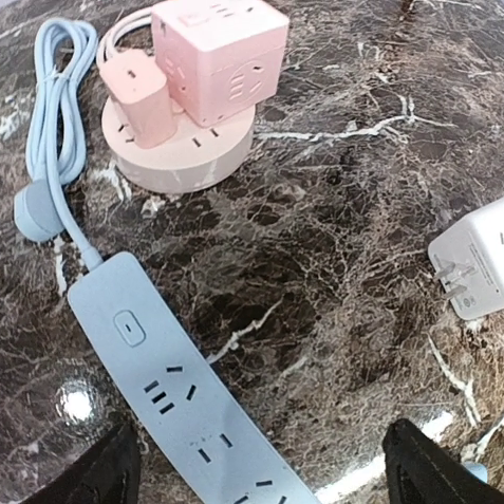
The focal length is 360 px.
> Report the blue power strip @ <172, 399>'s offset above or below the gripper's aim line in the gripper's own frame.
down 4.1 cm
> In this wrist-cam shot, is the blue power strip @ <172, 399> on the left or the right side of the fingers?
left
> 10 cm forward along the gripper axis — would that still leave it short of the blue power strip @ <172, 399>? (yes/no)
no
